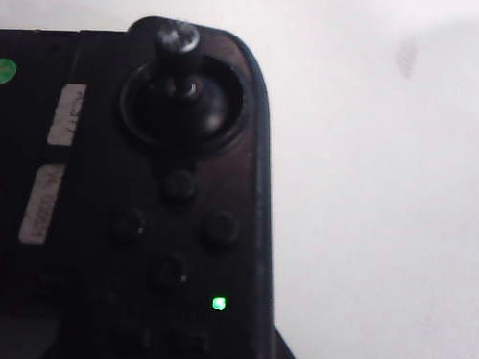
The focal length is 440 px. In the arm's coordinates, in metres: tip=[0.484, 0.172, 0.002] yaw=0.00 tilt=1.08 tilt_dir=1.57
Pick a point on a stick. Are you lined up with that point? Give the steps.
Stick: pixel (177, 62)
Where the gripper would land if lowered vertically: (171, 326)
Offset right in the picture ≈ 0.001 m
Offset up in the picture ≈ 0.042 m
Picture right, in the arm's axes = (cos(yaw), sin(yaw)) = (cos(0.00), sin(0.00)) = (1.000, 0.000)
Picture up, in the arm's axes = (-sin(yaw), cos(yaw)) = (0.000, 1.000)
Move = offset right × picture right + offset up × picture up = 0.001 × (1.000, 0.000) + 0.042 × (0.000, 1.000) = (0.001, 0.042) m
New position = tip + move = (0.484, 0.172) + (0.001, 0.042) = (0.485, 0.214) m
Length of the move = √(0.001² + 0.042²) = 0.042 m
Lined up (within 0.02 m)? 0.042 ≥ 0.02, so no
